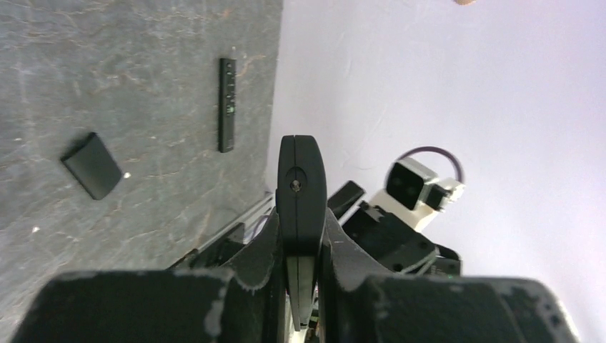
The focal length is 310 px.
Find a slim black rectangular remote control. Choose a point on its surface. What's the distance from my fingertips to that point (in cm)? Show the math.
Where the fingertips would meet: pixel (303, 212), depth ≈ 14.9 cm
Slim black rectangular remote control: pixel (228, 63), depth ≈ 48.0 cm
Forward = object depth − fingertip depth = 48.0 − 14.9 = 33.1 cm
Right of the fingertips ≈ -12.2 cm
Down from the fingertips ≈ -18.8 cm
Distance = √(forward² + right² + down²) = √(33.1² + (-12.2)² + (-18.8)²) = 40.0 cm
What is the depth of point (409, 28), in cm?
71.1
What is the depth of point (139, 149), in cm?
34.1
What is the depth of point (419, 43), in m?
0.71
